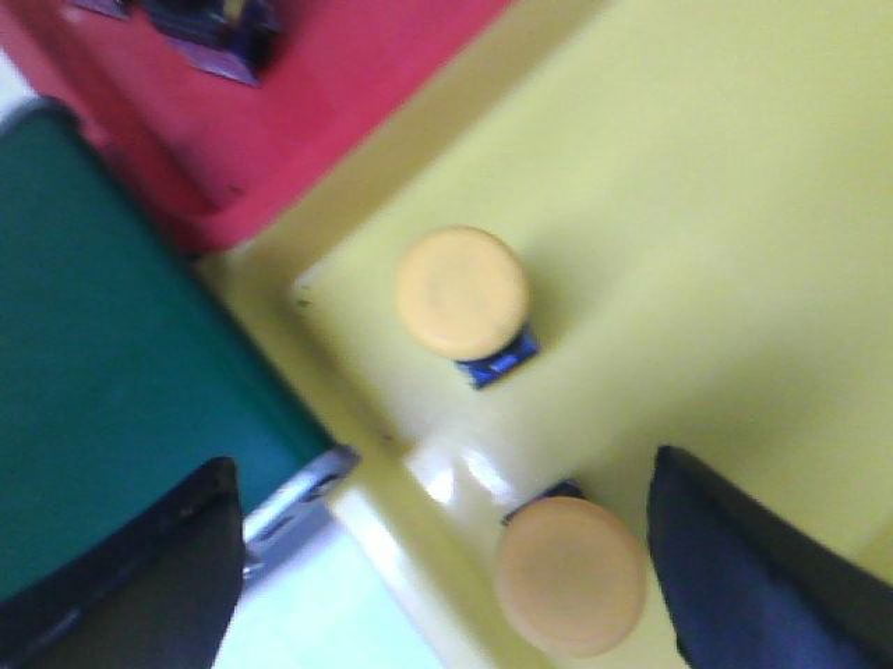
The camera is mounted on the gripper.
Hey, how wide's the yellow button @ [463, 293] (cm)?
3.7 cm
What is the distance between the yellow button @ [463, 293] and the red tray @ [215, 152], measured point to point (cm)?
16.1 cm
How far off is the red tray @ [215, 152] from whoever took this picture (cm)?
29.7 cm
